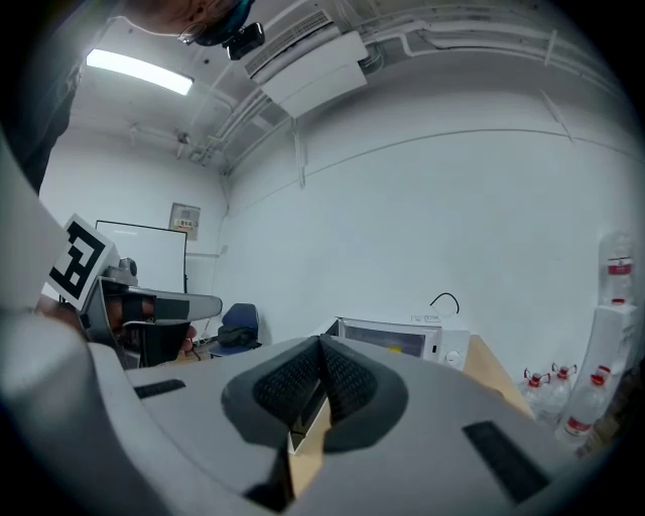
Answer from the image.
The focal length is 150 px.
<question>How far off is point x=418, y=197 from whoever took this picture? Use centimeters. A rough figure will do. Return JSON.</question>
<answer>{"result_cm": 82}</answer>
<question>Tell me the distance between the camera and point x=410, y=230. Use centimeters. A rough figure will do. Return JSON.</question>
<answer>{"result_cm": 85}</answer>
<question>Find the difference in distance from the camera, point x=262, y=288 versus point x=448, y=280. Use centimeters. A rough figure will do. Return JSON.</question>
<answer>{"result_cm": 84}</answer>
<question>closer one? point x=434, y=282 / point x=297, y=192
Return JSON.</question>
<answer>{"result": "point x=434, y=282"}</answer>
<question>So how far is point x=448, y=280 from point x=434, y=282? Use centimeters. A rough figure will do. Return JSON.</question>
<answer>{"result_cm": 8}</answer>
<question>How far away does point x=190, y=278 sit from the point where this was shot? Use centimeters. A rough figure will do. Return JSON.</question>
<answer>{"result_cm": 174}</answer>
